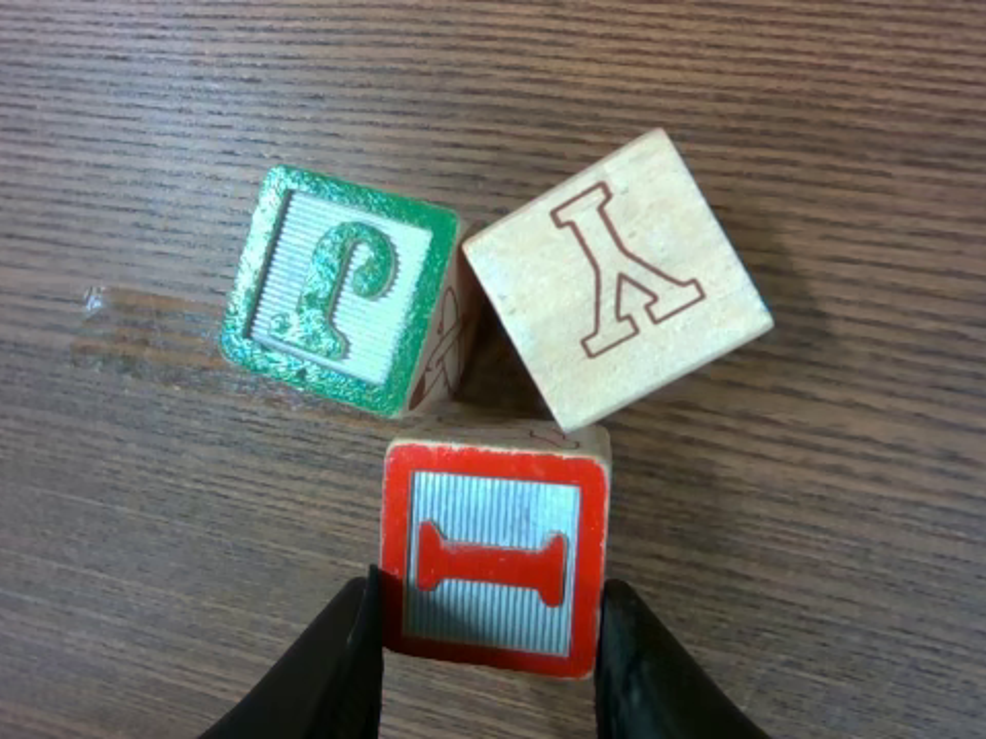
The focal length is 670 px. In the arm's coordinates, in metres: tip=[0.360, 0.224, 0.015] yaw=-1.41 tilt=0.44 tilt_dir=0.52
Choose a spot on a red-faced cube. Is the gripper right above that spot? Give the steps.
Red-faced cube: at (494, 485)
Where the gripper would land: (489, 612)
Error right in the image ~ 0.001 m
Error up in the image ~ 0.019 m
Image right, in the arm's axes = (cos(yaw), sin(yaw)) = (cos(-1.41), sin(-1.41)) = (0.160, -0.987)
Image up, in the arm's axes = (-sin(yaw), cos(yaw)) = (0.987, 0.160)
Move = error right * image right + error up * image up = 0.001 * (0.160, -0.987) + 0.019 * (0.987, 0.160) = (0.019, 0.002) m
Goal = tip + move = (0.360, 0.224) + (0.019, 0.002) = (0.379, 0.226) m
Length of the move = sqrt(0.019**2 + 0.002**2) = 0.019 m
Lined up (within 0.02 m)? 0.019 < 0.02, so yes
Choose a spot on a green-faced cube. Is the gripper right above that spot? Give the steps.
Green-faced cube: at (354, 304)
Where the gripper would land: (489, 612)
Error right in the image ~ -0.019 m
Error up in the image ~ 0.044 m
Image right, in the arm's axes = (cos(yaw), sin(yaw)) = (cos(-1.41), sin(-1.41)) = (0.160, -0.987)
Image up, in the arm's axes = (-sin(yaw), cos(yaw)) = (0.987, 0.160)
Move = error right * image right + error up * image up = -0.019 * (0.160, -0.987) + 0.044 * (0.987, 0.160) = (0.040, 0.026) m
Goal = tip + move = (0.360, 0.224) + (0.040, 0.026) = (0.400, 0.250) m
Length of the move = sqrt(0.040**2 + 0.026**2) = 0.048 m
Lined up (within 0.02 m)? 0.048 >= 0.02, so no
